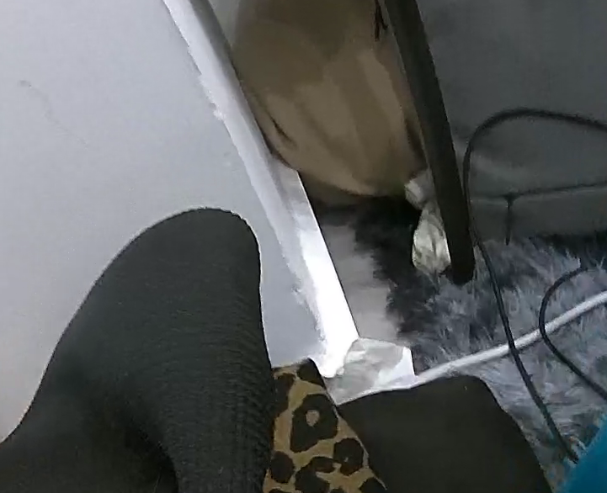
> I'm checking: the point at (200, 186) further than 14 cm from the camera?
yes
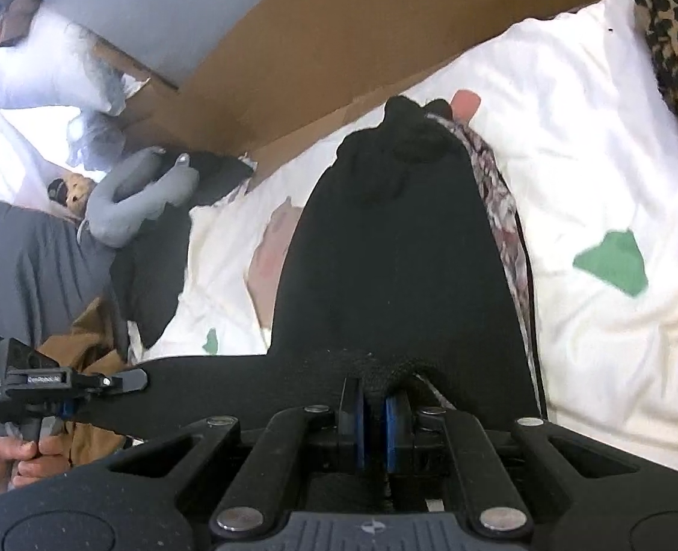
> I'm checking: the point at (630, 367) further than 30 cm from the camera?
no
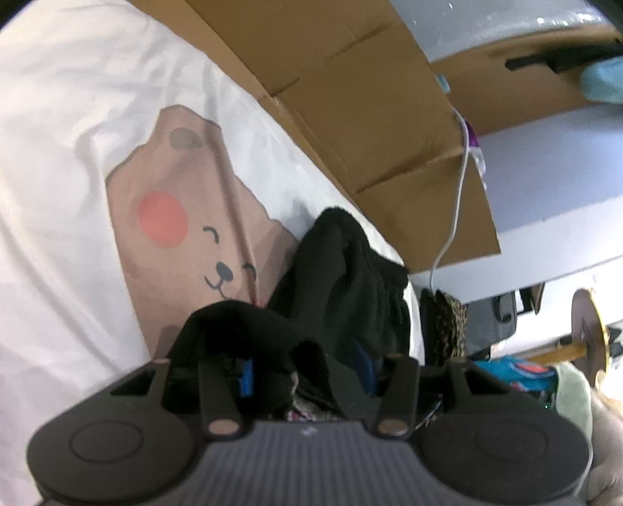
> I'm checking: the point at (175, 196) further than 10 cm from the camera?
yes
